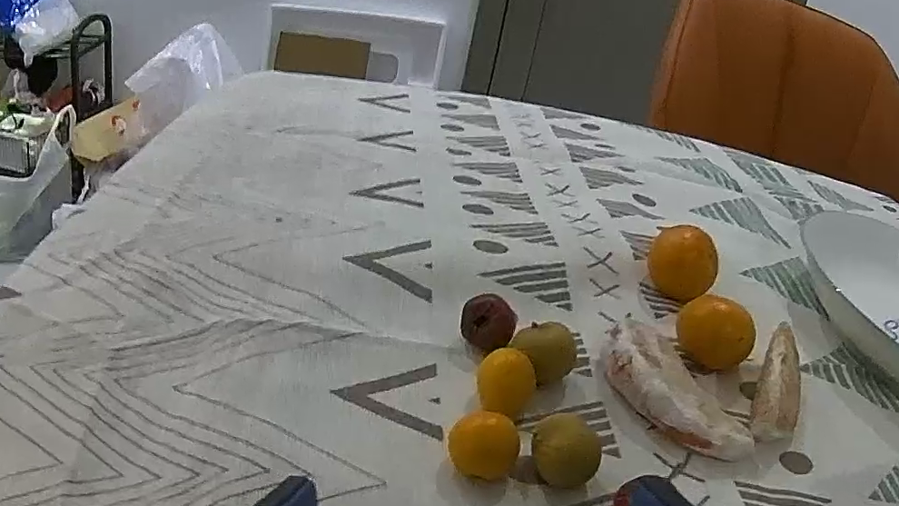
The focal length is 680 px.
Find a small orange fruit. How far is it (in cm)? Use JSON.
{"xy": [480, 441], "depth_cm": 22.9}
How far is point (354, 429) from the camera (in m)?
0.24
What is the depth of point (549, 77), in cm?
170.4
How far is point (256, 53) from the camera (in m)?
1.61
